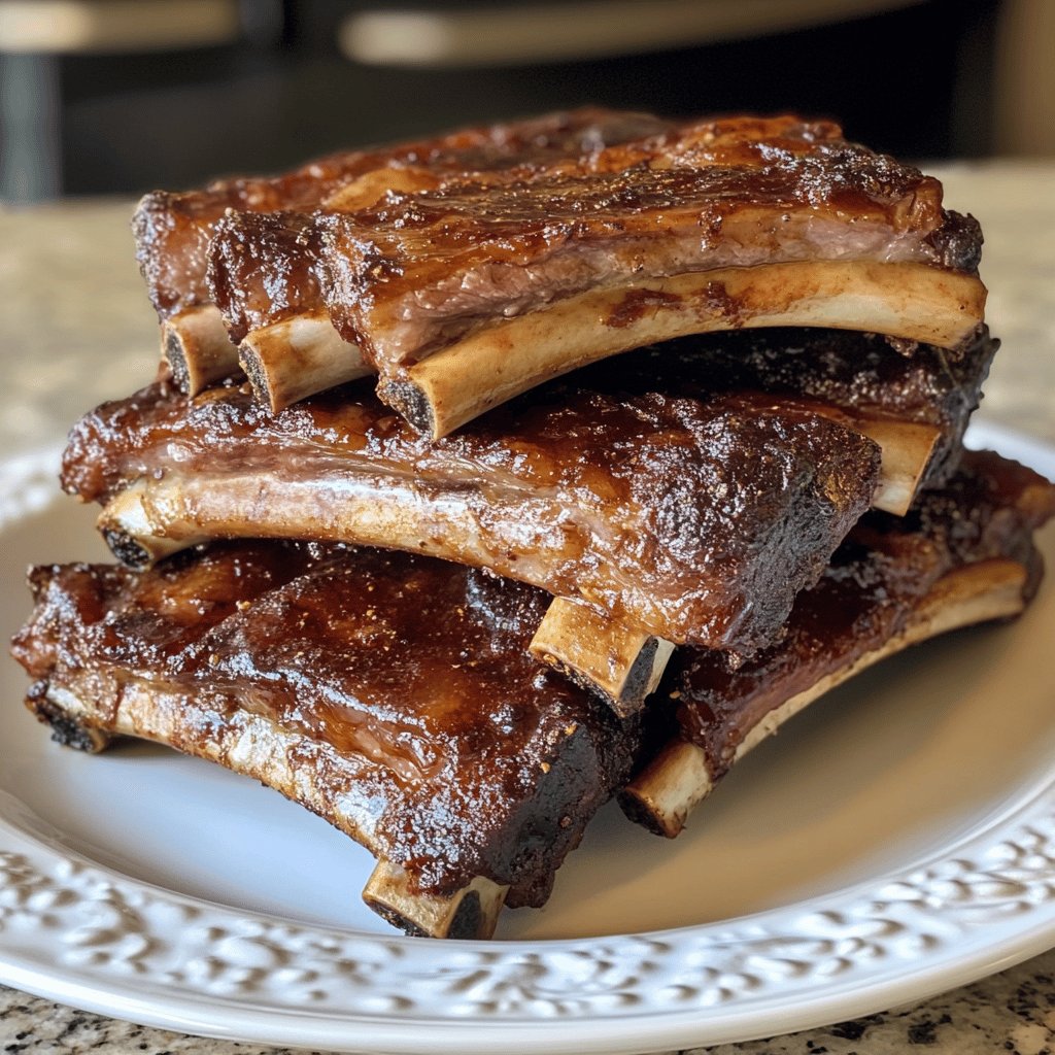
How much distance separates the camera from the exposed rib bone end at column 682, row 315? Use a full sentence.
The exposed rib bone end at column 682, row 315 sits 38.4 cm from the camera.
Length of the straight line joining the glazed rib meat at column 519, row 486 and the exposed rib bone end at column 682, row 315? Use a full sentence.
The distance separating the glazed rib meat at column 519, row 486 and the exposed rib bone end at column 682, row 315 is roughly 4.3 cm.
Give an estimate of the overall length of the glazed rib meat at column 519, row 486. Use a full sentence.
The estimated length of the glazed rib meat at column 519, row 486 is 14.0 cm.
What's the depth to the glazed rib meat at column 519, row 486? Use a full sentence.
The glazed rib meat at column 519, row 486 appears at a camera distance of 37.6 cm.
